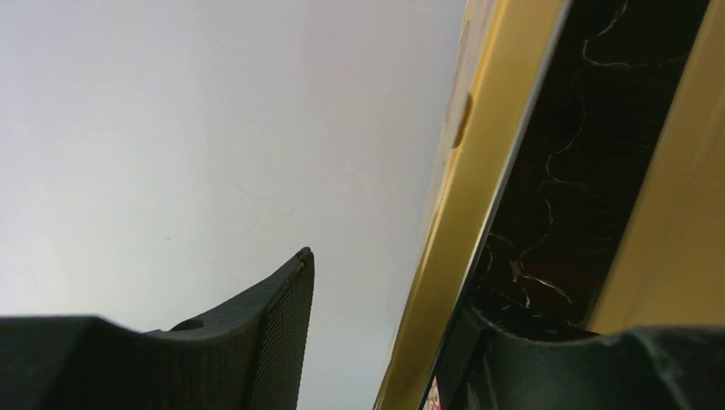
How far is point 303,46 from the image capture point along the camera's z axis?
0.378 meters

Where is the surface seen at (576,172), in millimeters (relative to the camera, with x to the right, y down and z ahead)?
(79, -12, 140)

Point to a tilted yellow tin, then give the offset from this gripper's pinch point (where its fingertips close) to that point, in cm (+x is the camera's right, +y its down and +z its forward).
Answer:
(479, 171), offset (2.3, -2.6, -7.4)

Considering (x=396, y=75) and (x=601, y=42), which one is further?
(x=396, y=75)

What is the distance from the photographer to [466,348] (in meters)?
0.084

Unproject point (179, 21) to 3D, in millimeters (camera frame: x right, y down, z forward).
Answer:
(-186, -181, 361)

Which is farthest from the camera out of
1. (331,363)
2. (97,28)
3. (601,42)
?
(331,363)

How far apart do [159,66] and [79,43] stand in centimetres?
7.4

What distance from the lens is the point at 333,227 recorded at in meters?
0.457

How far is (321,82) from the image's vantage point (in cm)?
39.3

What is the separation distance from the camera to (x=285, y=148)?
0.416m

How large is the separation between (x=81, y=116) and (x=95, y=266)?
18.3cm

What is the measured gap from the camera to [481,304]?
0.284 feet

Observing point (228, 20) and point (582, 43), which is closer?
point (582, 43)

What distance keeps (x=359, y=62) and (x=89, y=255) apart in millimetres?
395

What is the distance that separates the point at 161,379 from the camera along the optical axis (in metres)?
0.045

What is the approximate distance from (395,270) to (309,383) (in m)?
0.226

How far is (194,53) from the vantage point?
37.2cm
